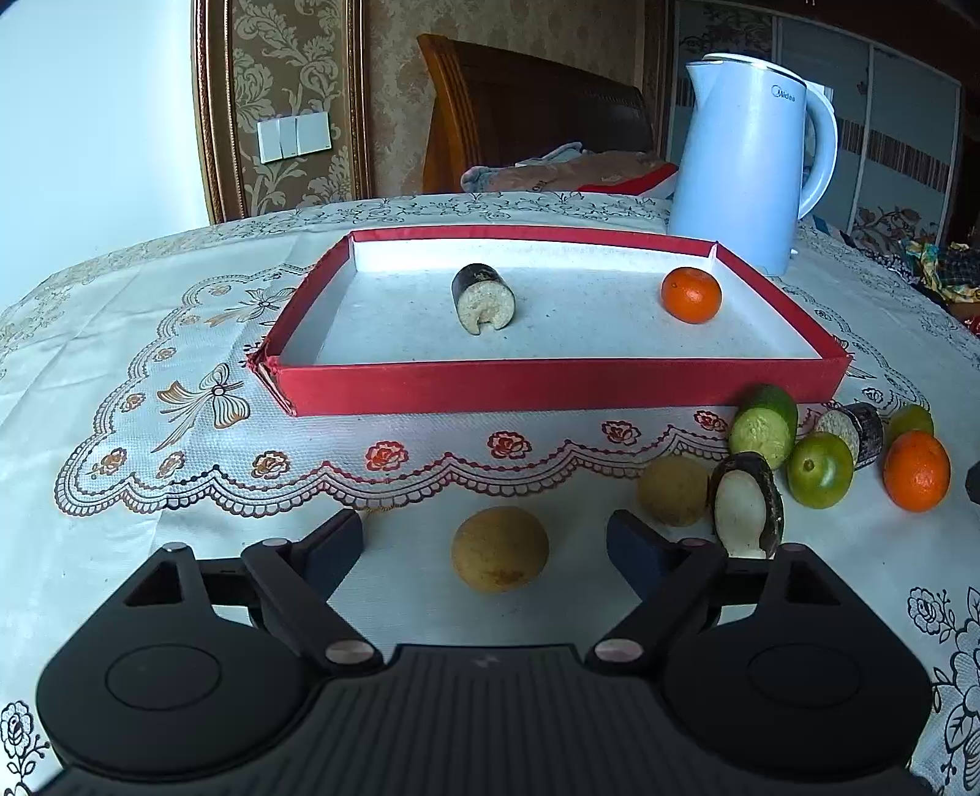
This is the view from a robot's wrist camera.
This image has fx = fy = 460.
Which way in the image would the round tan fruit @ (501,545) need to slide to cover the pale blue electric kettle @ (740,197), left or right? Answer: Right.
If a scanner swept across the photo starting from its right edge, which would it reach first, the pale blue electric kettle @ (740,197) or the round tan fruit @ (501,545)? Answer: The pale blue electric kettle.
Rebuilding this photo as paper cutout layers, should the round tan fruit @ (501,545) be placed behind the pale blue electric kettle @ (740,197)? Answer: No.
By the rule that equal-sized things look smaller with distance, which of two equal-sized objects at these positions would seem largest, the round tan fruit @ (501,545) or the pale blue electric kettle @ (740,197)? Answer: The round tan fruit.
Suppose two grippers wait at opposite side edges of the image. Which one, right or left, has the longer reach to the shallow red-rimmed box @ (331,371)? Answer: Right.
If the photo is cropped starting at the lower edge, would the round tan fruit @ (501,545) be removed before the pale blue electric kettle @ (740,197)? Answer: Yes.
